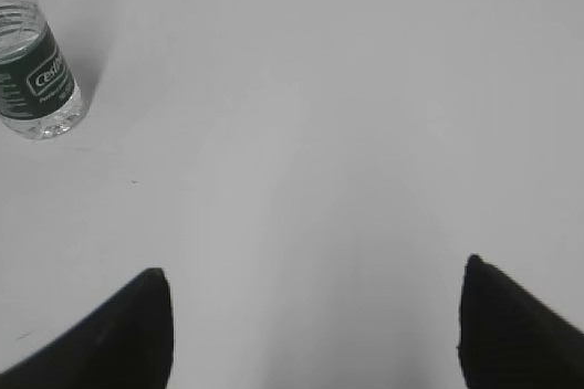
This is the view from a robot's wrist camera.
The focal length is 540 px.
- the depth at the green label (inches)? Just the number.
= 14
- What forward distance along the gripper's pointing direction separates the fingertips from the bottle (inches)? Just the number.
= 10
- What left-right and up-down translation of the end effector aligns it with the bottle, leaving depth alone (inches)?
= left: 7 / up: 0
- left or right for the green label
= left
